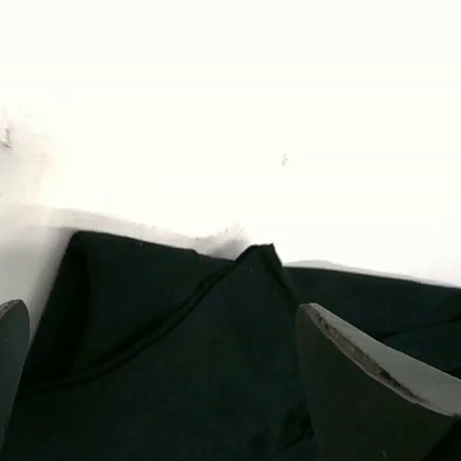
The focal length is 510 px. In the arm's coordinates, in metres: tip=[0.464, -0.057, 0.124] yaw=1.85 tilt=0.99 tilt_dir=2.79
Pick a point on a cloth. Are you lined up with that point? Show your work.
Cloth: at (159, 438)
Going straight down, the gripper lands at: (13, 264)
Offset right in the image: about 0.057 m
Offset up in the image: about -0.090 m
Image right, in the arm's axes = (cos(yaw), sin(yaw)) = (cos(1.85), sin(1.85)) = (-0.276, 0.961)
Image up, in the arm's axes = (-sin(yaw), cos(yaw)) = (-0.961, -0.276)
Move = offset right * image right + offset up * image up = 0.057 * (-0.276, 0.961) + (-0.090) * (-0.961, -0.276) = (0.071, 0.080) m
Goal = tip + move = (0.464, -0.057) + (0.071, 0.080) = (0.535, 0.023) m
Length of the move = sqrt(0.071^2 + 0.080^2) = 0.107 m
Lined up (within 0.02 m)? 0.107 >= 0.02, so no
